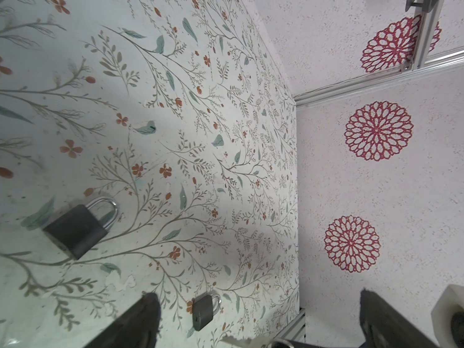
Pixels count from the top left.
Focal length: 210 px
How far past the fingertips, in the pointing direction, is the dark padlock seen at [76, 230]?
Approx. 7.2 centimetres.
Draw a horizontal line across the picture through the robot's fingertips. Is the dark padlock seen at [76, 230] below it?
No.
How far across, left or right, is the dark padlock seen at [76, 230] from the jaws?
Approximately 14.6 centimetres to the left.
